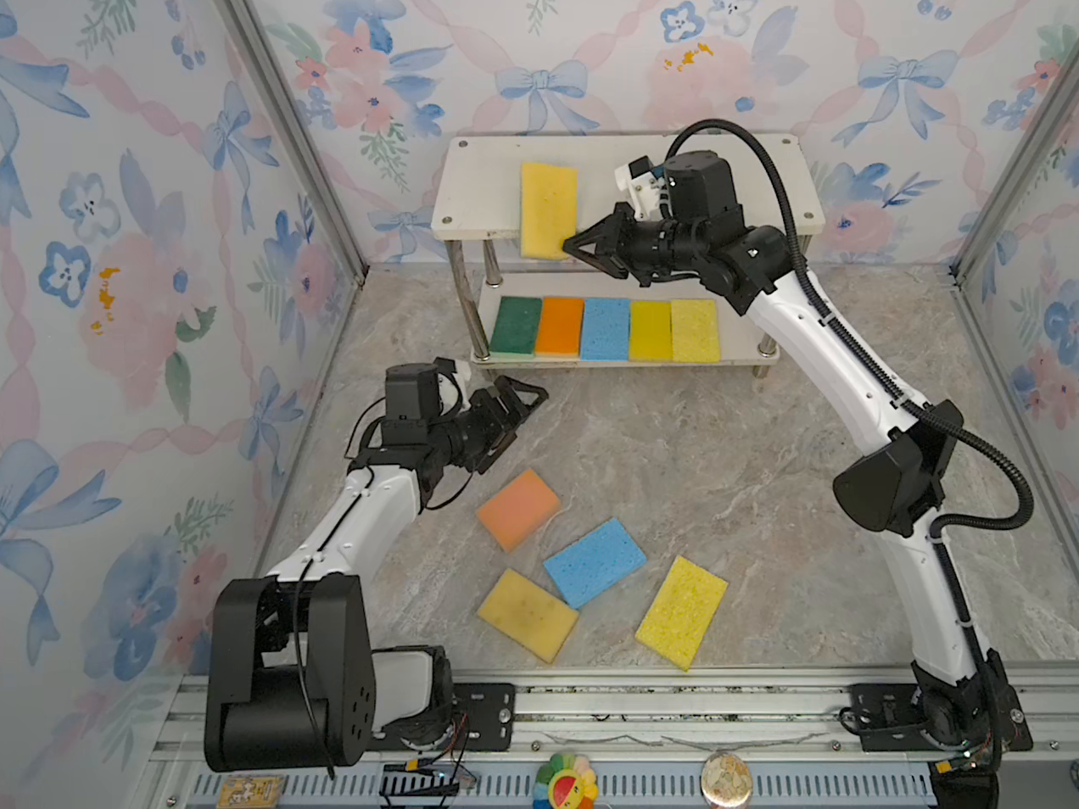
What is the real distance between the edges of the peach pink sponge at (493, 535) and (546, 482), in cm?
10.3
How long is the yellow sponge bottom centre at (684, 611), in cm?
11.4
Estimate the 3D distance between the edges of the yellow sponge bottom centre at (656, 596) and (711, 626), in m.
0.079
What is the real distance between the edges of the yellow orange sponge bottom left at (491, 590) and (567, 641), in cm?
11.8
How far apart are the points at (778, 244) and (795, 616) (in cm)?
51.3
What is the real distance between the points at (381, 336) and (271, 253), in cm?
22.5
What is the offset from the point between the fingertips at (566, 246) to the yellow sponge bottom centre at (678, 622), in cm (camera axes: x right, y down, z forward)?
14.1, 48.0, 3.2
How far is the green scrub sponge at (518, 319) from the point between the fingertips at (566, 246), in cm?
29.1
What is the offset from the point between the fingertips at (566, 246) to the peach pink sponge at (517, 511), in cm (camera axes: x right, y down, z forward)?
-8.2, 36.3, 12.7
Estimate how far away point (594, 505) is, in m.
0.931
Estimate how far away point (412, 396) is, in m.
0.685
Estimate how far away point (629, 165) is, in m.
0.768
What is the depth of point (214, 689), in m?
0.421
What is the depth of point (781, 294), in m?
0.599
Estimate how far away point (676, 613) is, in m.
0.818
